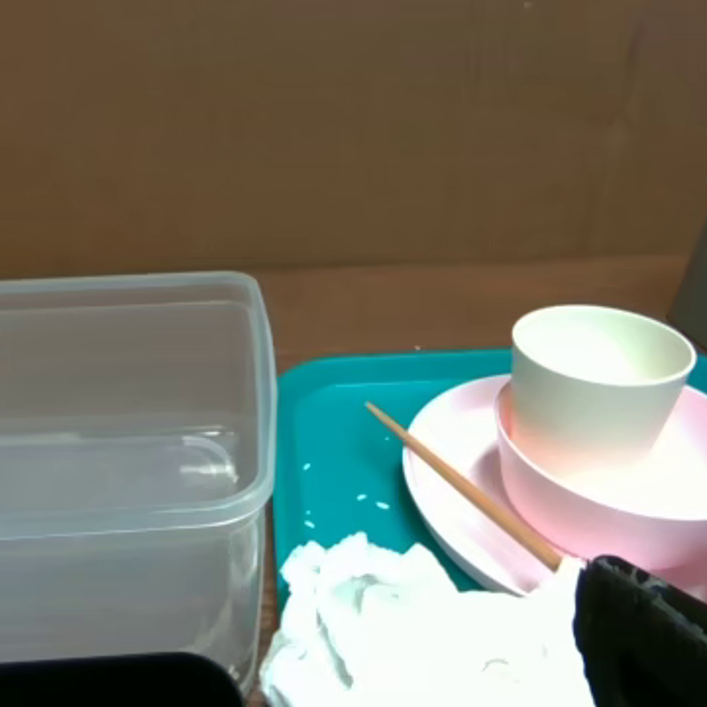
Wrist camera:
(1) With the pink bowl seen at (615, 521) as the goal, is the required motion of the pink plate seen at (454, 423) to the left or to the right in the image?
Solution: right
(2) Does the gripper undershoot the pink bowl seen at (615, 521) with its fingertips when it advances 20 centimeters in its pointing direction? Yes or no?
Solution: no
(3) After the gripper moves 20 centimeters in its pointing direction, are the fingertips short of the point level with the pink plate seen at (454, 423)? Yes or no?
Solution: yes
